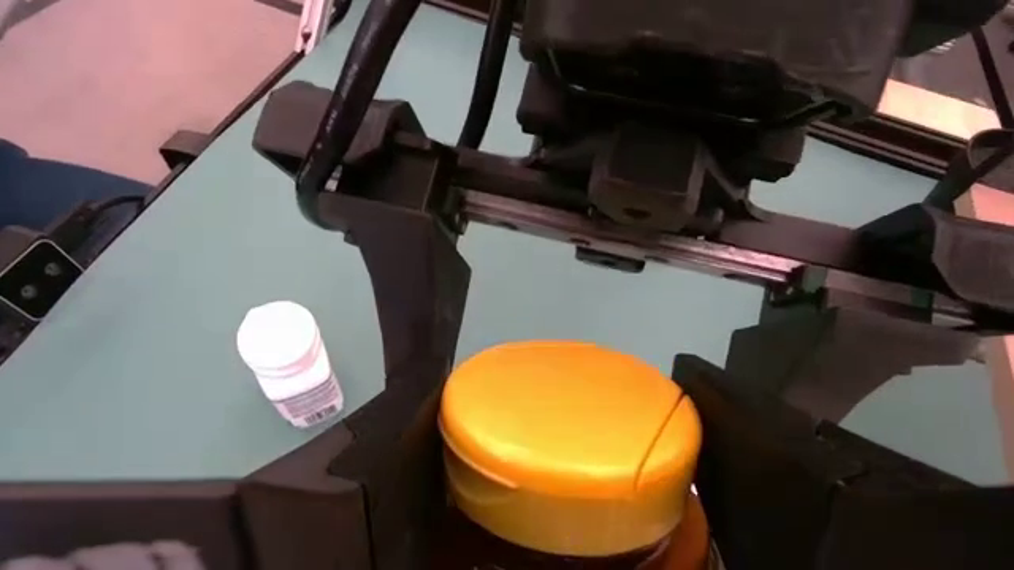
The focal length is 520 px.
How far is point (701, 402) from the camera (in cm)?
8.9
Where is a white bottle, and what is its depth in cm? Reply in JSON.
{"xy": [279, 342], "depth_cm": 26.4}
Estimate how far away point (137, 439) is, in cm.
30.6
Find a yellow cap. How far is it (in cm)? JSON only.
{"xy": [572, 425], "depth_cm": 8.9}
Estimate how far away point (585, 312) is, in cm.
39.3
